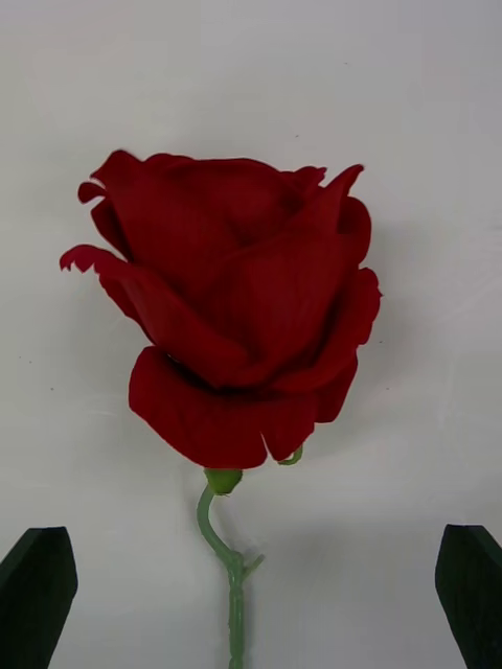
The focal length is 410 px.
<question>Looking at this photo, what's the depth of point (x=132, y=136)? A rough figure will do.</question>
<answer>Around 0.15 m.</answer>
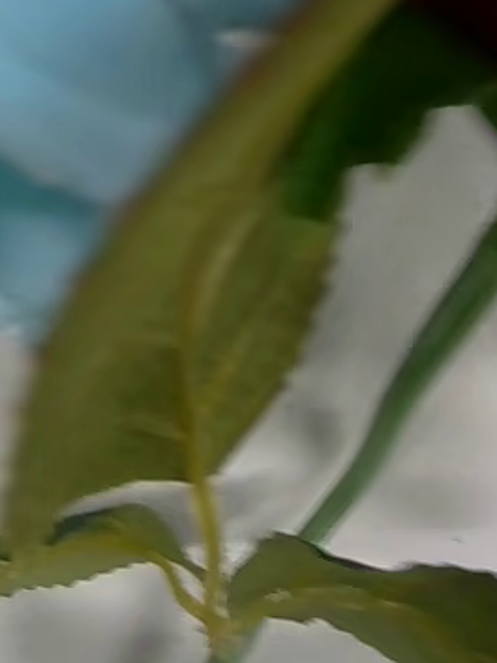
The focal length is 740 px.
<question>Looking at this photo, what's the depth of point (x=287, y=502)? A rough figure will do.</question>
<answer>Around 0.11 m.</answer>
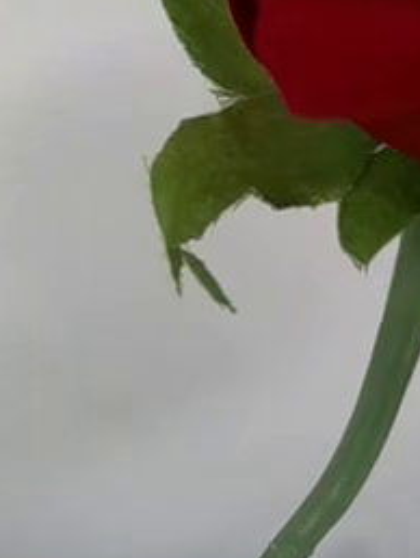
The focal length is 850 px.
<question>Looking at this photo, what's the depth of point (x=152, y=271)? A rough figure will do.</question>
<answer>Around 0.22 m.</answer>
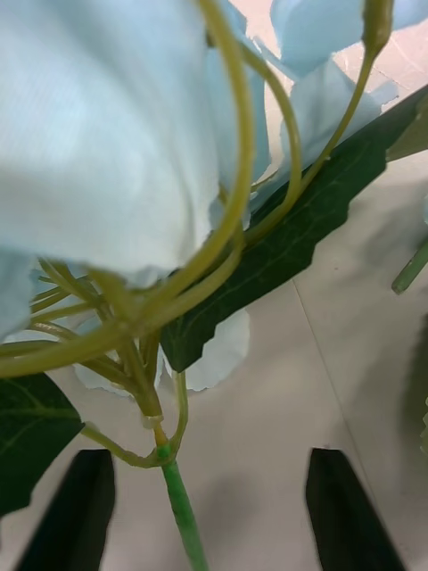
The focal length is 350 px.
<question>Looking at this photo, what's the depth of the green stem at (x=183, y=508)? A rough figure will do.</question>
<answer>Around 0.13 m.</answer>
